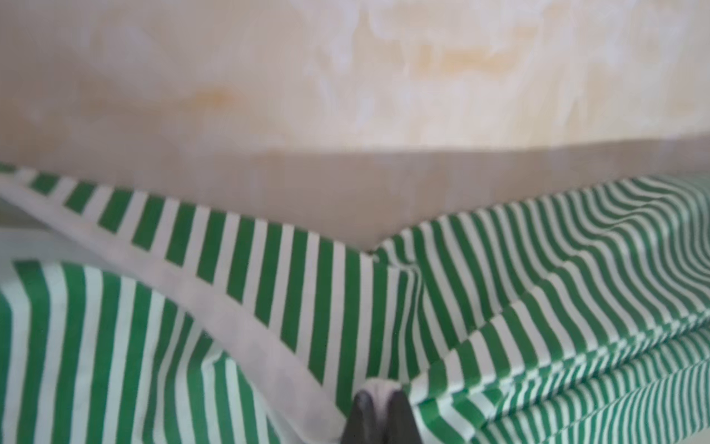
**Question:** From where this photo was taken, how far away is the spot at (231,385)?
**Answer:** About 0.130 metres from the camera.

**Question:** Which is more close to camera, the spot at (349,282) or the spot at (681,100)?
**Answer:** The closer one is the spot at (349,282).

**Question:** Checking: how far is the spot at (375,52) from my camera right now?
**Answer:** Estimated at 0.133 metres.

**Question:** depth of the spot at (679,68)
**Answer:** The camera is 0.179 metres from the spot at (679,68).

